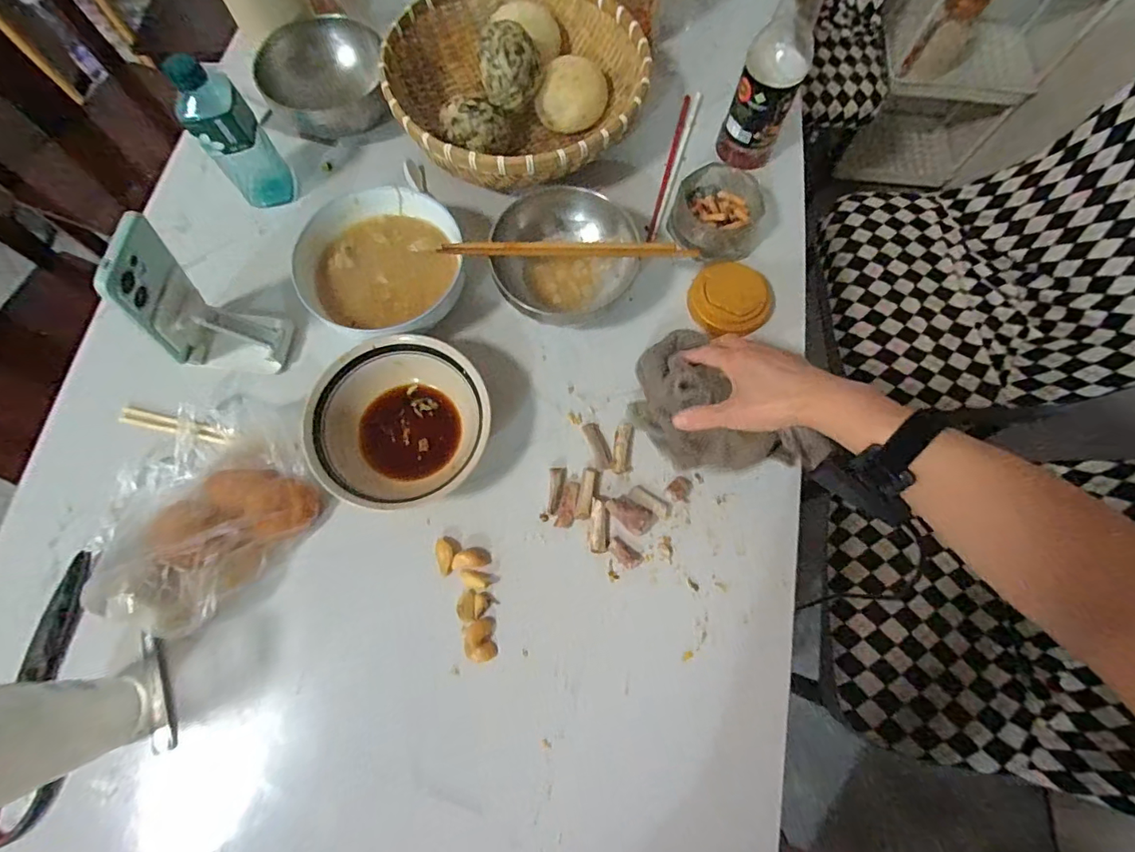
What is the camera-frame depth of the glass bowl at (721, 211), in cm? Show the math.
Opposite edges: (669, 213), (765, 212)
Physical size parallel to the image plane ~ 11.2 cm
Size in the image = sqrt((765 - 669)**2 + (213 - 212)**2) = 96 px
Focal length ~ 510 px
Depth = focal length * physical size / size in the image = 510 * 11.2 / 96 = 59.5 cm
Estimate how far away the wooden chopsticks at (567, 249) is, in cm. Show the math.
Opposite edges: (436, 249), (700, 251)
Physical size parallel to the image plane ~ 26.6 cm
Size in the image = sqrt((700 - 436)**2 + (251 - 249)**2) = 264 px
Depth = focal length * physical size / size in the image = 510 * 26.6 / 264 = 51.4 cm
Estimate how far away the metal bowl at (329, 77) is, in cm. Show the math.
Opposite edges: (252, 77), (379, 77)
Physical size parallel to the image plane ~ 15.6 cm
Size in the image = 379 - 252 = 127 px
Depth = focal length * physical size / size in the image = 510 * 15.6 / 127 = 62.6 cm
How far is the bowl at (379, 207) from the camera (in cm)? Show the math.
Opposite edges: (291, 259), (461, 260)
Physical size parallel to the image plane ~ 18.6 cm
Size in the image = sqrt((461 - 291)**2 + (260 - 259)**2) = 170 px
Depth = focal length * physical size / size in the image = 510 * 18.6 / 170 = 55.8 cm
